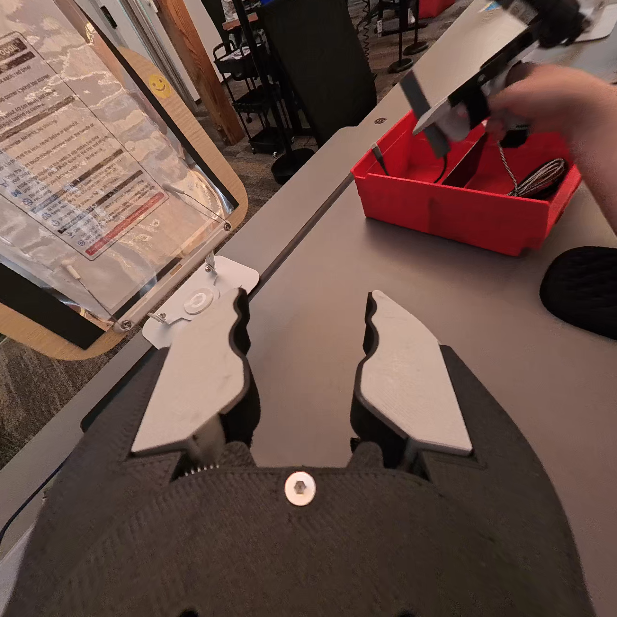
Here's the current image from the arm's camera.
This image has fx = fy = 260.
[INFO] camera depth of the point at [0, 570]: 24 cm
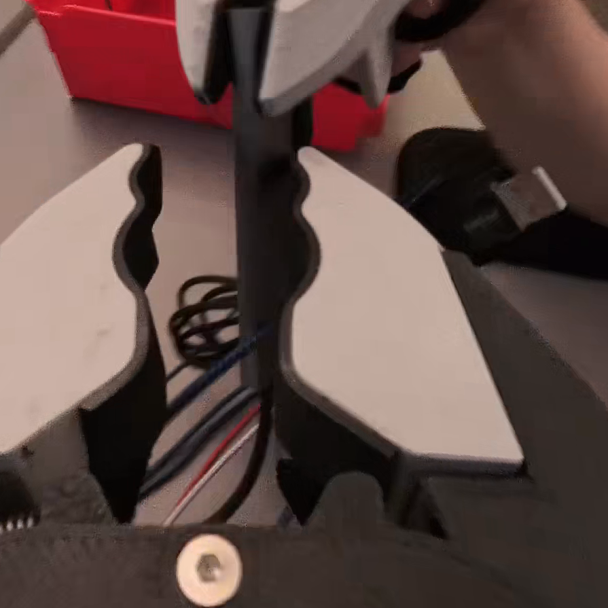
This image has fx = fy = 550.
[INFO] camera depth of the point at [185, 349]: 35 cm
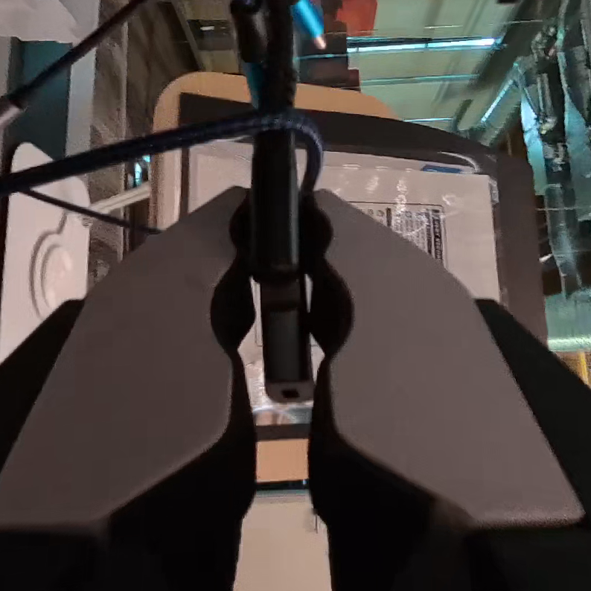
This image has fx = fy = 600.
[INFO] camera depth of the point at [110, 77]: 285 cm
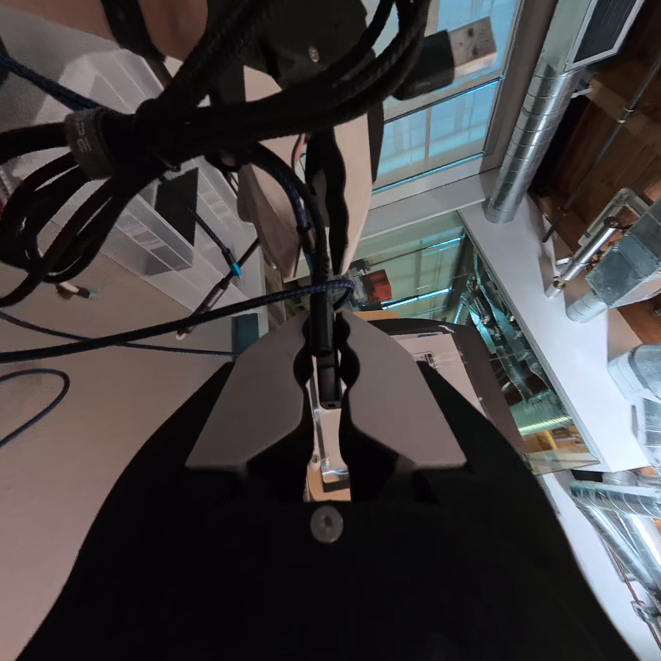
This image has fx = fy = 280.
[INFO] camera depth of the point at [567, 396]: 235 cm
